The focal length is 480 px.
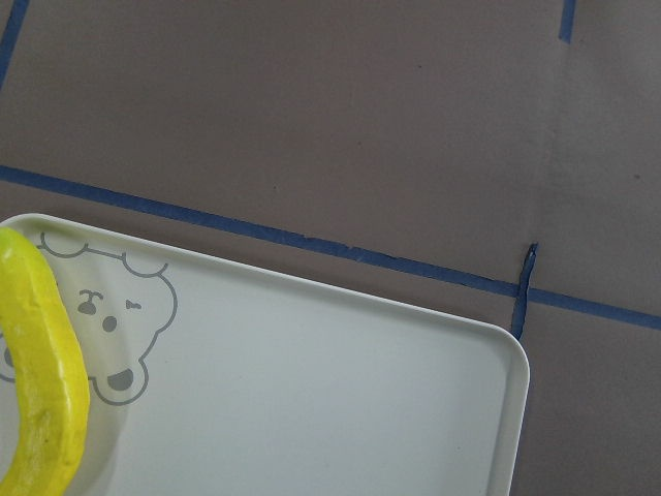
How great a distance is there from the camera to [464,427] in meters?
0.340

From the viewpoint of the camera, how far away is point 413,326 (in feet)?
1.132

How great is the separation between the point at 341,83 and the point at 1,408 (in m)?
0.324

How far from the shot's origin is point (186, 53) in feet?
1.154

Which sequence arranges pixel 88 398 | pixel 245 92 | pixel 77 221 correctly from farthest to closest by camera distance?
1. pixel 245 92
2. pixel 77 221
3. pixel 88 398

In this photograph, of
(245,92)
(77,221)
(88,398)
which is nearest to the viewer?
(88,398)

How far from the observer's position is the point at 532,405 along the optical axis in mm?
350

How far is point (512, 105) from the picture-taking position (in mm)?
374

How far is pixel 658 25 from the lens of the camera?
0.396m

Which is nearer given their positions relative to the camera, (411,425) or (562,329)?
(411,425)

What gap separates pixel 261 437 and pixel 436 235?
0.189m

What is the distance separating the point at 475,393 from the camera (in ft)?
1.128

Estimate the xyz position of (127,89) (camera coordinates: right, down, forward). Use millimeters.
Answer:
(-146, -116, 344)

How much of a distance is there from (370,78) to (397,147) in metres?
0.057

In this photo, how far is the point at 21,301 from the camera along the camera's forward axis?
29.0 centimetres

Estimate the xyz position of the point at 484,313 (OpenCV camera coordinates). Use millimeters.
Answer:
(113, 46, 354)

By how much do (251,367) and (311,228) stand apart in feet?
0.346

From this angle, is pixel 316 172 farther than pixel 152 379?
Yes

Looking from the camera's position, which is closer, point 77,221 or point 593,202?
point 77,221

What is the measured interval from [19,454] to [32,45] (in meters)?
0.275

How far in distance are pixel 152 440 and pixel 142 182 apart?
0.176 m

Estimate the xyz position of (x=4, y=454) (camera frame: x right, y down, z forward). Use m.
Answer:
(-0.212, 0.132, 0.310)

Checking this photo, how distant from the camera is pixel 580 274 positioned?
1.199ft
